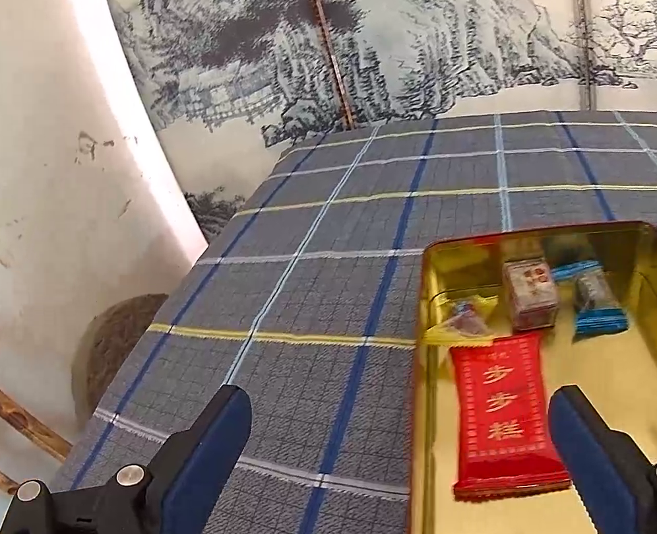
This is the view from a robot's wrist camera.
What's the depth to the spot at 502,60? Give it in cm. 65.2
depth from camera for the spot at 266,513
Give it in cm. 20.7
Which of the two, the spot at 318,411 or the spot at 527,84, is further from the camera? spot at 527,84
Find the distance between the spot at 265,284 and the camera. Give it in cm. 39.7
Which is nearer in depth, the spot at 486,63 or the spot at 146,413? spot at 146,413
I want to know how far the spot at 146,413 is from the spot at 265,284. Give it in cm. 16.8
